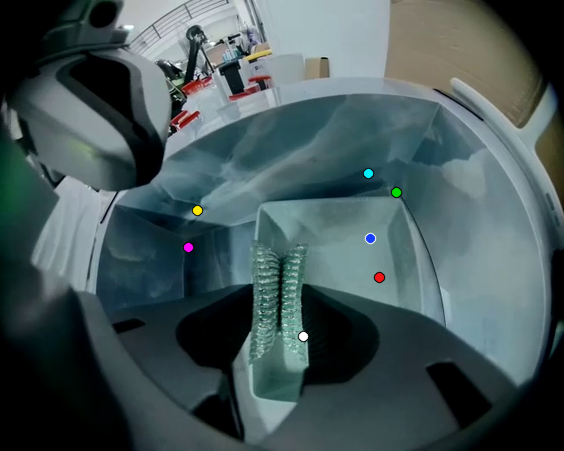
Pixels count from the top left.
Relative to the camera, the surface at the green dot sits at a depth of 6.2 inches.
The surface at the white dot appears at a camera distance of 3.2 inches.
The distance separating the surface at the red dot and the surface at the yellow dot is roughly 8.7 inches.
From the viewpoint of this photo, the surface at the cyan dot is 5.2 inches away.
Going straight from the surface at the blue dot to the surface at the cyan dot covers 3.1 inches.
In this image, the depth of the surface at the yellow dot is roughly 5.3 inches.
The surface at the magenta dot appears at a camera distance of 7.1 inches.
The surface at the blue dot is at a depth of 5.6 inches.
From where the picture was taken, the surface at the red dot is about 4.9 inches away.
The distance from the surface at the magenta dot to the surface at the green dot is 12.8 inches.
